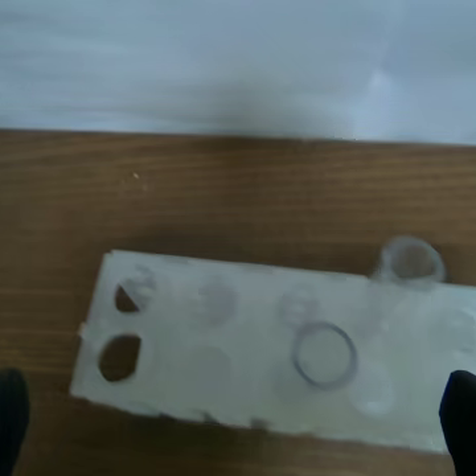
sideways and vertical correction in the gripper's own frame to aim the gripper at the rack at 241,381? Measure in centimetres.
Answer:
right 0.2 centimetres, down 3.6 centimetres
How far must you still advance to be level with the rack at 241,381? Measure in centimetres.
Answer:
4.1 centimetres
